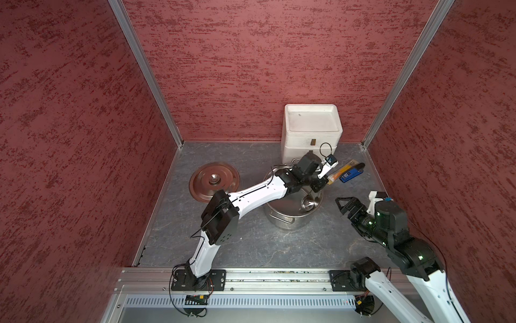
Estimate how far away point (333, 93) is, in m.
1.008
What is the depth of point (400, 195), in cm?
96.9
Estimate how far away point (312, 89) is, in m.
0.989
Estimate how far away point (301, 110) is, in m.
1.047
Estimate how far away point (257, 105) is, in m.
1.062
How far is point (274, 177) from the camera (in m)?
0.608
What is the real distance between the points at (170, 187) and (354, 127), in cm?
111.6
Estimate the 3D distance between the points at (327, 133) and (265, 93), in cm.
37.5
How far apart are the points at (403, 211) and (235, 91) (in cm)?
85.6
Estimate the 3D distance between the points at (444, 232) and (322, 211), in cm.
44.6
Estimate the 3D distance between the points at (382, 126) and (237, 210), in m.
1.017
